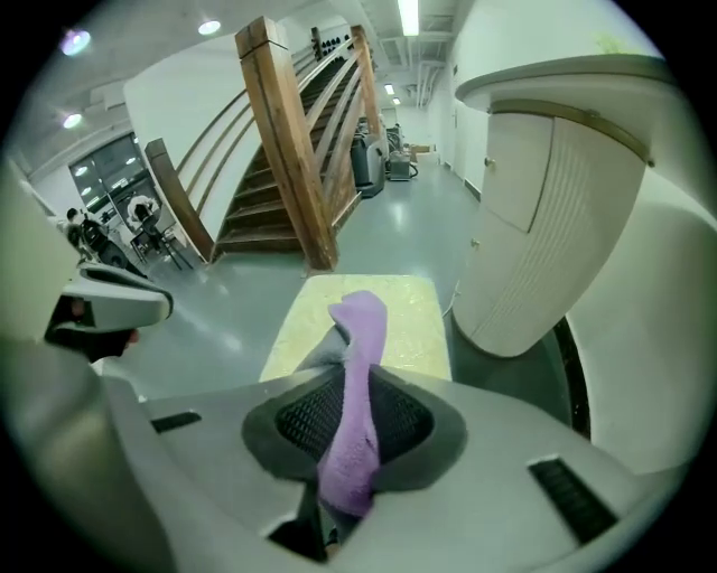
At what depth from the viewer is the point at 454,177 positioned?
2.313m

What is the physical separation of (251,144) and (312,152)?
1.847m

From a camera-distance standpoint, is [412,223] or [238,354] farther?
[412,223]

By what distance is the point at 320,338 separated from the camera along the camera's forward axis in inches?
9.05

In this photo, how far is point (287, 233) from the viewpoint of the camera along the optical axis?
3.931 ft

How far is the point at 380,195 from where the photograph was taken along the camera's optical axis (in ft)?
6.274

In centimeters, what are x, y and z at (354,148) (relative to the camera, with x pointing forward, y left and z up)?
(147.6, 3.3, 140.8)

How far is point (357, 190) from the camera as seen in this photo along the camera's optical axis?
1.768 metres

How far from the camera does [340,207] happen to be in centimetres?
136.9

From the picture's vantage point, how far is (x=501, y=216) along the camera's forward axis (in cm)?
30.1

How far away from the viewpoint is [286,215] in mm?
1265

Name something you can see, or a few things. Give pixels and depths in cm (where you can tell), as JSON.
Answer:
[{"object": "cushioned seat", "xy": [415, 313], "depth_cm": 23.5}, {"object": "purple cloth", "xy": [362, 326]}]

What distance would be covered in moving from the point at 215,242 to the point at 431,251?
6.584 feet

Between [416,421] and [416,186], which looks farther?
[416,186]

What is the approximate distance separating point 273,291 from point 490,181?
111.3cm

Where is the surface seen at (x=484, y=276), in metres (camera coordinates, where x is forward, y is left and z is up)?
(0.418, -0.362, 0.020)

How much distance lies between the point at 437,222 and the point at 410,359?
1.387 meters

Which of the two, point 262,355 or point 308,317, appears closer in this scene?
point 308,317
